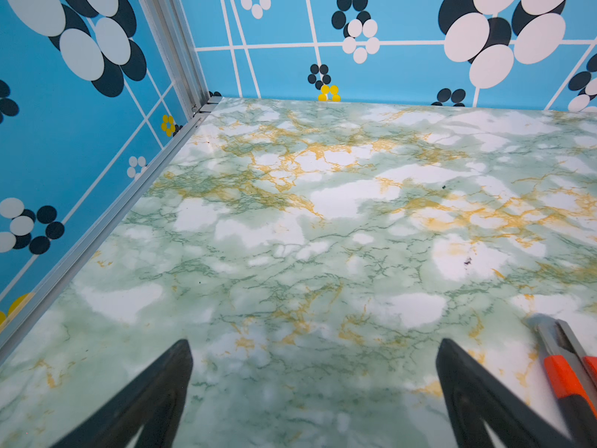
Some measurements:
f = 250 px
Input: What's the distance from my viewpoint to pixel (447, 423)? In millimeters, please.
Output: around 141 mm
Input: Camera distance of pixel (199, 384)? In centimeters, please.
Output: around 16.5 cm
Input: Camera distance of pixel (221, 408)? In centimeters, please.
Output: around 15.7 cm
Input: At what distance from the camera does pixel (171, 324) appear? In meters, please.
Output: around 0.190 m
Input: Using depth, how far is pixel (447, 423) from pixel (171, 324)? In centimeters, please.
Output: around 18.4 cm
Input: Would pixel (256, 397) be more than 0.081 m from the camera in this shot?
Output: yes
